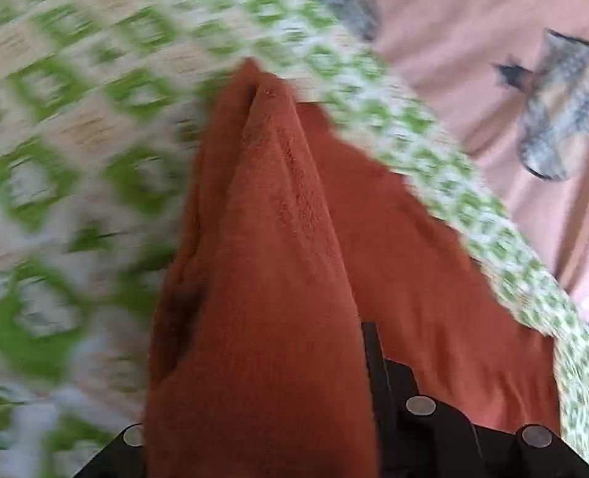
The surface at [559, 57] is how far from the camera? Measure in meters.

0.329 m

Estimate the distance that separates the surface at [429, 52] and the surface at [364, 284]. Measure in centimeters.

30.4 cm

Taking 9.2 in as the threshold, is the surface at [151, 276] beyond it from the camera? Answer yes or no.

no

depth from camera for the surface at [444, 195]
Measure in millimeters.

412 mm

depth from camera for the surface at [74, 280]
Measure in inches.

5.2 in

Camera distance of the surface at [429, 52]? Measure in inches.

15.0 in

